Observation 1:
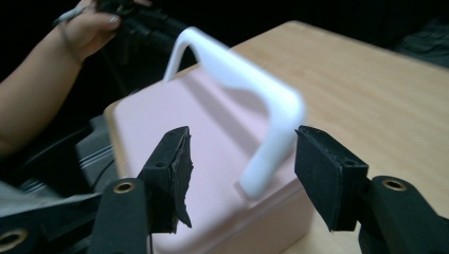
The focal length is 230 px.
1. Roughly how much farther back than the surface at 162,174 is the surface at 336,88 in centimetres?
~37.6 centimetres
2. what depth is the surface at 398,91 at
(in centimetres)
~40.7 centimetres
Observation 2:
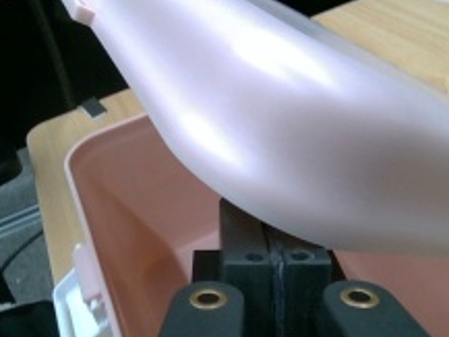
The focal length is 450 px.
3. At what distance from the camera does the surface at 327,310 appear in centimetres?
~6.7 centimetres
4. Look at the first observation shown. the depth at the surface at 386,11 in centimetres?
~126.5 centimetres
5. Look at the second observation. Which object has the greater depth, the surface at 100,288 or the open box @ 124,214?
The open box @ 124,214
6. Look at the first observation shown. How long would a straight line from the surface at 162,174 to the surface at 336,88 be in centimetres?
~45.3 centimetres
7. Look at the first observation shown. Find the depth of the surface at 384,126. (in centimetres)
~36.0 centimetres
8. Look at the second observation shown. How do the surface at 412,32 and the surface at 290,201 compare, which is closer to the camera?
The surface at 290,201
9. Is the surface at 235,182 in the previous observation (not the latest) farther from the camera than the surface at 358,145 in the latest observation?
Yes
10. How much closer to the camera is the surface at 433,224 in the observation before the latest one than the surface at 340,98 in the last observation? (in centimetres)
2.4 centimetres
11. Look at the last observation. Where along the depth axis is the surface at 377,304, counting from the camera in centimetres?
~6.7 centimetres
